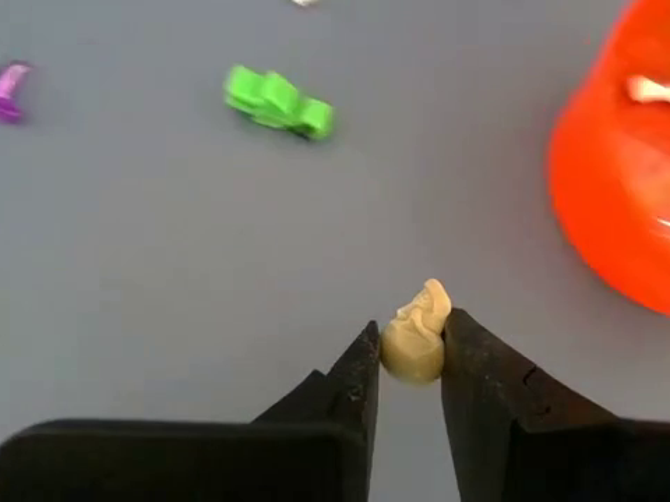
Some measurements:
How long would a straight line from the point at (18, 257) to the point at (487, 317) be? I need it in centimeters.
Around 15.0 centimeters
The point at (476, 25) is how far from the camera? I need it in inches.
Around 7.1 inches
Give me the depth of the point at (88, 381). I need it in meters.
Around 0.133 meters
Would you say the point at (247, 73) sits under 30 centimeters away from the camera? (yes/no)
Yes
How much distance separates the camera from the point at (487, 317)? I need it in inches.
Around 5.9 inches
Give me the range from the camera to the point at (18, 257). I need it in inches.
Around 5.5 inches
